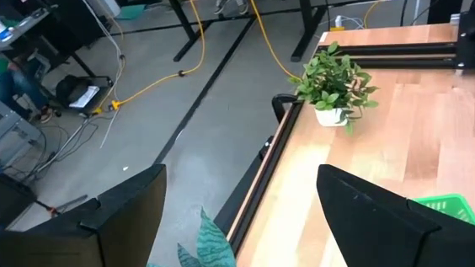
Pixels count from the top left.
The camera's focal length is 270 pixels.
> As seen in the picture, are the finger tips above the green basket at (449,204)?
Yes.
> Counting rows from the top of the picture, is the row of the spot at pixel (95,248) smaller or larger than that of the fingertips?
The row number is larger for the spot at pixel (95,248).
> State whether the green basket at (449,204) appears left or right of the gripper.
Right, judging by the image.
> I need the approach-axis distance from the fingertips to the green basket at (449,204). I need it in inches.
9.3in or so.
